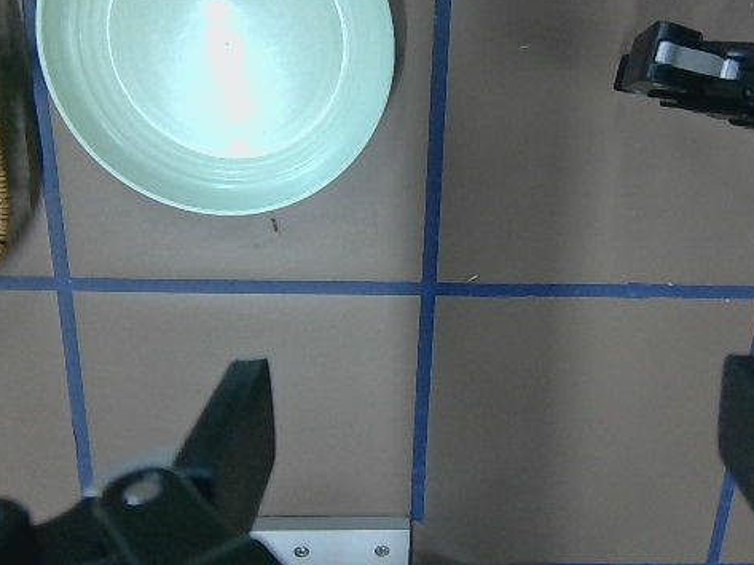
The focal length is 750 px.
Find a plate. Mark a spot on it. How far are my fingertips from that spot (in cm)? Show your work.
Where the fingertips would meet: at (494, 373), depth: about 15.9 cm
Plate: at (214, 26), depth: about 43.1 cm
Ahead = object depth - fingertip depth = 43.1 - 15.9 = 27.2 cm
Right of the fingertips: about -14.2 cm
Down from the fingertips: about -13.4 cm
Straight-line distance = sqrt(ahead^2 + right^2 + down^2) = sqrt(27.2^2 + (-14.2)^2 + (-13.4)^2) = 33.5 cm
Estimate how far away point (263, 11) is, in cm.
43.0
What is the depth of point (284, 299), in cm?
49.5
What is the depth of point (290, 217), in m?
0.477
